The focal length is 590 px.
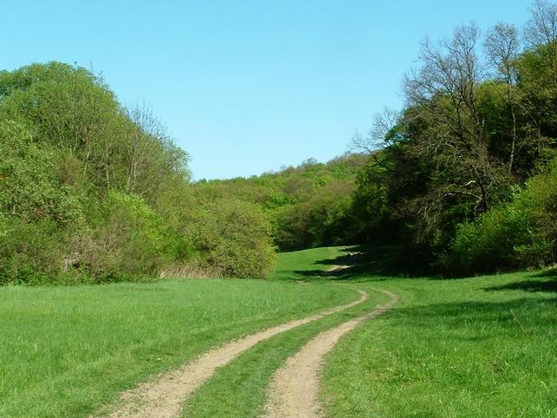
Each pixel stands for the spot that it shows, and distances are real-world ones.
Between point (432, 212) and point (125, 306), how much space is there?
113 ft

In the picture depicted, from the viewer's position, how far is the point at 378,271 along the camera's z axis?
62.6 meters

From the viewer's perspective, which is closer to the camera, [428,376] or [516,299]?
[428,376]

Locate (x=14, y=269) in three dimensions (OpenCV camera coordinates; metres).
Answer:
(-15.07, 3.44, 33.80)

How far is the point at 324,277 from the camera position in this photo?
65.1 metres

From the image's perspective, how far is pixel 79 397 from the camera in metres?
9.38

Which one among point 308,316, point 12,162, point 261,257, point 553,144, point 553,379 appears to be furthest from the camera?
point 261,257

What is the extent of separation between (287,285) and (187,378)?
28.6m

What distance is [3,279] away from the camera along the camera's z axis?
3367 centimetres

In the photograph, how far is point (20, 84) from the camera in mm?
64579

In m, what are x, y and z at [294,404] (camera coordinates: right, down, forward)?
(0.24, 3.04, 9.17)

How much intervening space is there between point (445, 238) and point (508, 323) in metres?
38.7

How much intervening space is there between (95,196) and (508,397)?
4405 cm

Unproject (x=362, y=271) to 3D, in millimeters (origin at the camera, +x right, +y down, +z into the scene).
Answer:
(9559, 7051, 67262)

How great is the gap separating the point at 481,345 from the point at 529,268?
96.2 ft

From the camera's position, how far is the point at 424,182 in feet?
189

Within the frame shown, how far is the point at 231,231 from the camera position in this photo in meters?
59.1

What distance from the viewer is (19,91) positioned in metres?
57.1

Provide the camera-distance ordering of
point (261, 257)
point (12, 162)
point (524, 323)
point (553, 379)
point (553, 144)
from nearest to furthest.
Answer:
point (553, 379), point (524, 323), point (12, 162), point (553, 144), point (261, 257)

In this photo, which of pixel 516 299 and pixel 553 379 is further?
pixel 516 299

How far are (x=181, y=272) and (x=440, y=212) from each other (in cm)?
2325

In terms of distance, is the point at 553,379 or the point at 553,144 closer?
the point at 553,379

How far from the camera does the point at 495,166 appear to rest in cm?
5010
